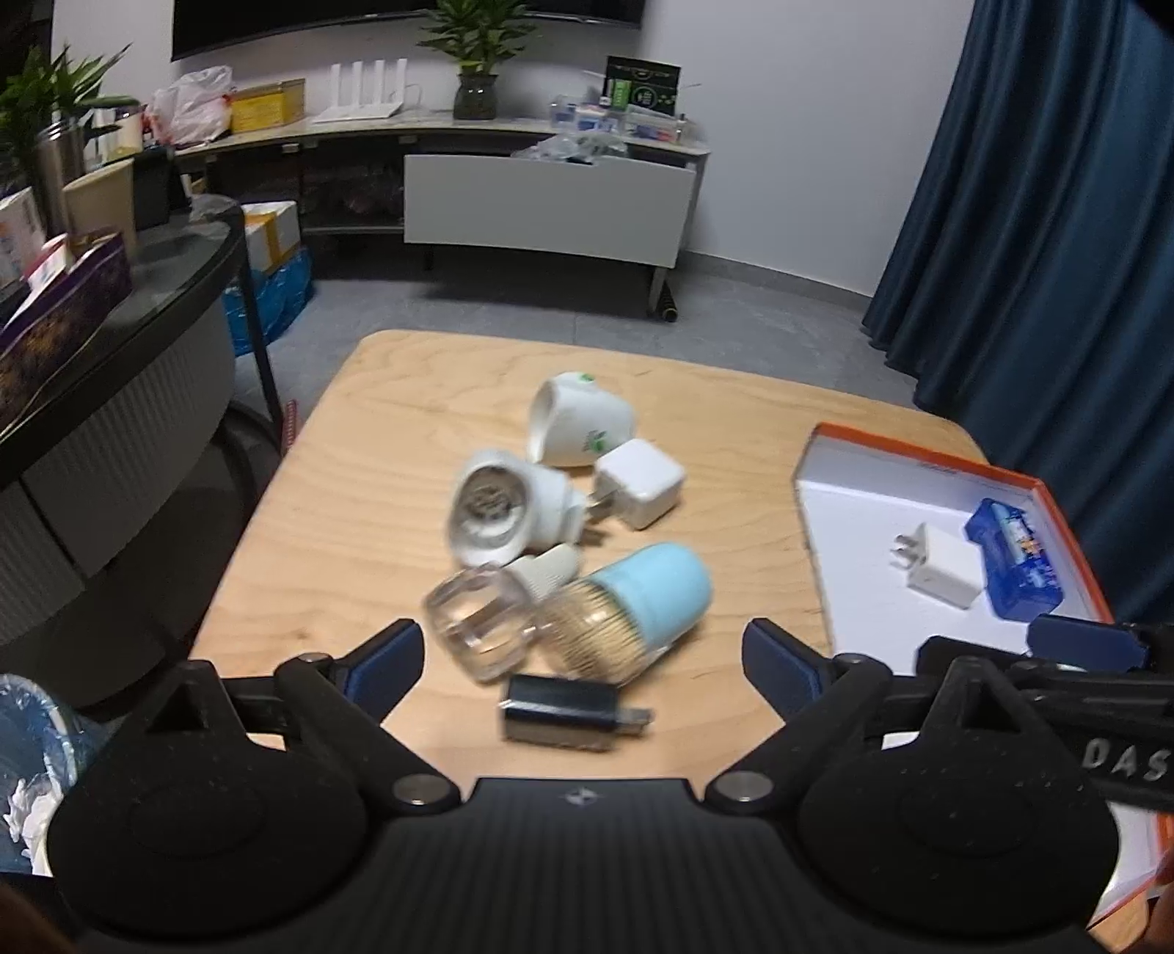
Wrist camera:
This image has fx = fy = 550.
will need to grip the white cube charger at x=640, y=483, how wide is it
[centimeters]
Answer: Just about 4.8 cm.
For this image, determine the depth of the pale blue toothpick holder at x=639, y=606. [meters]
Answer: About 0.221 m.
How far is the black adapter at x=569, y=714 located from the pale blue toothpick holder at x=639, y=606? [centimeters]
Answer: About 5.4 cm, straight-line.
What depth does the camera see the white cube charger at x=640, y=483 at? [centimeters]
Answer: Maybe 29.7 cm.
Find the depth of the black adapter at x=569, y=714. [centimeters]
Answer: I'd say 19.4 cm.
